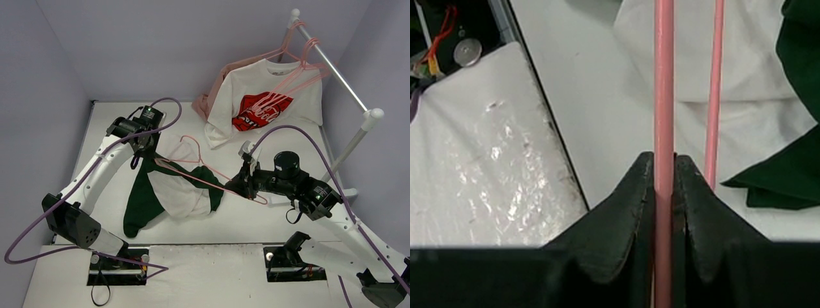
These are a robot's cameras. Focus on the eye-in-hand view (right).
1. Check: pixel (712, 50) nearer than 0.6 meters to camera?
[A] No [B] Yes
[B] Yes
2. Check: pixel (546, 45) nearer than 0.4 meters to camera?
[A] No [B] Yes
[A] No
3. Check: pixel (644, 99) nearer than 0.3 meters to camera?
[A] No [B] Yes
[A] No
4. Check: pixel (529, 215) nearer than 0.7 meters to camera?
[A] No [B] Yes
[B] Yes
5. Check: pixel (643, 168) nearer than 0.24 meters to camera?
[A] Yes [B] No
[A] Yes
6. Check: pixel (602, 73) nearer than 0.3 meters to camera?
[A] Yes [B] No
[B] No
